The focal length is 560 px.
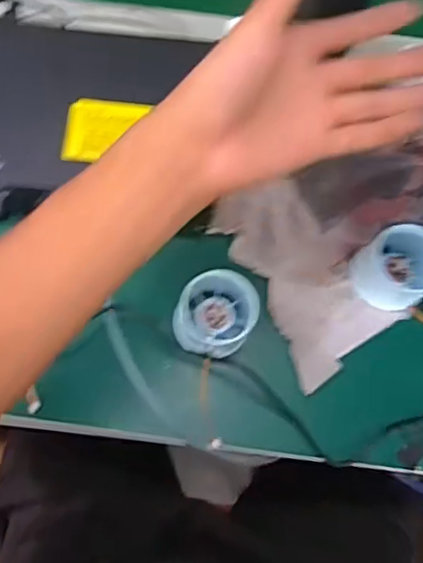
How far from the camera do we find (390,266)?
0.443 metres

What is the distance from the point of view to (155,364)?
0.426 meters

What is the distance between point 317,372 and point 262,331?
0.048 metres

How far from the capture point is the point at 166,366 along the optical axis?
0.429m

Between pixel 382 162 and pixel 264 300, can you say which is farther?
pixel 382 162

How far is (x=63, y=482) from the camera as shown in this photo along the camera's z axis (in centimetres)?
54.0

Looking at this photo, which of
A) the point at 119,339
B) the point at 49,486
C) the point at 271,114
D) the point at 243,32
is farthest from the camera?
the point at 49,486

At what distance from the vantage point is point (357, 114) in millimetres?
303

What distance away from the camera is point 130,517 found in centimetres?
53.1

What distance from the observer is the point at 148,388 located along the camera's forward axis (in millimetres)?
419

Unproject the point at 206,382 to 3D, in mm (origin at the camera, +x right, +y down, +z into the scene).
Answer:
(-4, 72, 433)

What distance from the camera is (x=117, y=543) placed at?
0.521 m

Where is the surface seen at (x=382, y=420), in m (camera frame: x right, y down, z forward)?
(0.123, 0.097, 0.440)

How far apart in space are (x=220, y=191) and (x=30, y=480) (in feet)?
1.263

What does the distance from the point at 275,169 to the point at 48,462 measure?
0.381 meters

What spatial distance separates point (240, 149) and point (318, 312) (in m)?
0.205

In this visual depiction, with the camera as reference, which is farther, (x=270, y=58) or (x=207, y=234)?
(x=207, y=234)

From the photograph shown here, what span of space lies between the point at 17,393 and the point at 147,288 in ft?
0.542

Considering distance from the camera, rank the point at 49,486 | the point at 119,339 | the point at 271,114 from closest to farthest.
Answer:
the point at 271,114 → the point at 119,339 → the point at 49,486

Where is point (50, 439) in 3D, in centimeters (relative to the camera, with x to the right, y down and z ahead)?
(-15.1, 14.4, 54.7)

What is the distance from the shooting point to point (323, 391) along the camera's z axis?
43.5cm

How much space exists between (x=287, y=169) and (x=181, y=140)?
0.216 ft
